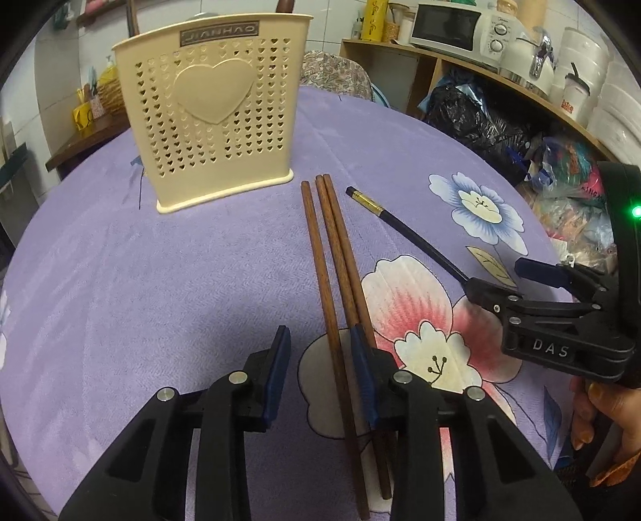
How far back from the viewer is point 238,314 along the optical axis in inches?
5.33

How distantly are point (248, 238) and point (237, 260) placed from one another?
2.1 cm

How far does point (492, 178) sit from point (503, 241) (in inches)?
6.68

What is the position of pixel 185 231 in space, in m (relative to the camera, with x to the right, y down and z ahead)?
(-0.106, -0.029, 0.170)

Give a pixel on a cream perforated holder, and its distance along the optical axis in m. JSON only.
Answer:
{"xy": [213, 119], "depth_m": 0.142}

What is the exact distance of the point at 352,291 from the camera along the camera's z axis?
0.150 m

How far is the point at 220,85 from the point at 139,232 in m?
0.134

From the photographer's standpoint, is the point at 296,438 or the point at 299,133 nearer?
the point at 296,438

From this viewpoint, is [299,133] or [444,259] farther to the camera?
[299,133]

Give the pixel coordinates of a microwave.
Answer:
[452, 27]

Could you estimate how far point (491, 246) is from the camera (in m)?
0.199

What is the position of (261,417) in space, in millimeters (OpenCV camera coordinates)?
(-18, 45, 64)

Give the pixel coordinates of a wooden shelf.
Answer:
(461,61)

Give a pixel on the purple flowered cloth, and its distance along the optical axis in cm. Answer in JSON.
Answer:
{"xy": [160, 280], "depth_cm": 14.1}

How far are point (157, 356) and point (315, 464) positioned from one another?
0.103m

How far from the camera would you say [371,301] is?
15.0 centimetres

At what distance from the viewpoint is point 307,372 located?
0.119 meters

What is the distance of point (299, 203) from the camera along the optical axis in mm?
201

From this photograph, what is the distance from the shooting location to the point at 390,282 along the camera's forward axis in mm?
160

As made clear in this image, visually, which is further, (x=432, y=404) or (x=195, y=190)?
(x=195, y=190)

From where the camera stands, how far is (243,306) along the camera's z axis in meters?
0.139
